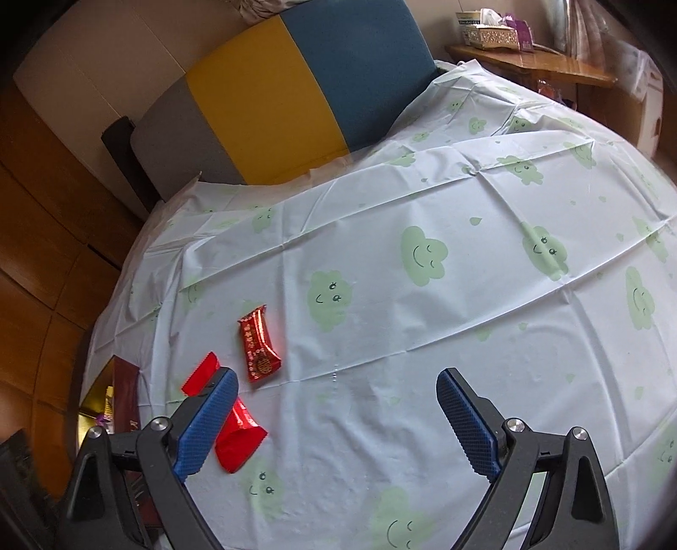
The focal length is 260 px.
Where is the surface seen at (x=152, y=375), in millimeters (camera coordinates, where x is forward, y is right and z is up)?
(296, -266, -116)

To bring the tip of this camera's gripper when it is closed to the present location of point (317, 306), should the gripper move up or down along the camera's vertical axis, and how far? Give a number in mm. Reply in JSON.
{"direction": "up", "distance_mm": 26}

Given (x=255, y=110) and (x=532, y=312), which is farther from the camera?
(x=255, y=110)

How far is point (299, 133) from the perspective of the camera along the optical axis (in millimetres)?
701

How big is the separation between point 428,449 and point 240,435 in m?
0.156

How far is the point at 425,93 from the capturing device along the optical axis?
53.7cm

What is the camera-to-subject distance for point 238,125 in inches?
26.29

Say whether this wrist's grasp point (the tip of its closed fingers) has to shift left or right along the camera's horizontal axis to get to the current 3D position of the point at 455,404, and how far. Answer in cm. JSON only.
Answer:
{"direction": "right", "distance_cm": 4.6}

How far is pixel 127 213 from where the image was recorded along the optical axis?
1.092 metres

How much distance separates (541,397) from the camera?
0.437 feet

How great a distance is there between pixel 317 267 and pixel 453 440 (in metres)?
0.207

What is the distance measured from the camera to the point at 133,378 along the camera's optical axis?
304 mm

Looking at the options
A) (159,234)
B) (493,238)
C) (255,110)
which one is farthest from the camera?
(255,110)

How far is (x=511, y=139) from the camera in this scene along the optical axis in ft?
0.849

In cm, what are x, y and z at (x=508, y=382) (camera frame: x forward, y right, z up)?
(15.1, 12.5, -6.3)

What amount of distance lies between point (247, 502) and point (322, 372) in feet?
0.481

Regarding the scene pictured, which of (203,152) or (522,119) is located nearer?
(522,119)

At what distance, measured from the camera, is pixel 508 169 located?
236 millimetres

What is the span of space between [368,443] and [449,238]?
194mm

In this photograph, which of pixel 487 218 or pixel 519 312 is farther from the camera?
pixel 487 218

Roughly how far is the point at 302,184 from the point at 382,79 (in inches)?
16.61

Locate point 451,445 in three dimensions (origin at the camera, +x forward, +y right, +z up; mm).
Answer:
(146, 80, -104)

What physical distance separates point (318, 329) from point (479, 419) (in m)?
0.178

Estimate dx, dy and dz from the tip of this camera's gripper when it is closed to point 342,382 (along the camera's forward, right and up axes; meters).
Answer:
(0.075, 0.004, -0.034)

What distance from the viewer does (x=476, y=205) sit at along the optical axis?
9.16 inches

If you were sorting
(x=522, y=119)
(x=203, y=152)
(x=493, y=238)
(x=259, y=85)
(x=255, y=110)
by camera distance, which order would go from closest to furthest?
(x=493, y=238)
(x=522, y=119)
(x=259, y=85)
(x=255, y=110)
(x=203, y=152)

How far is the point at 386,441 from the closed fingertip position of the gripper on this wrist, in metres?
0.086
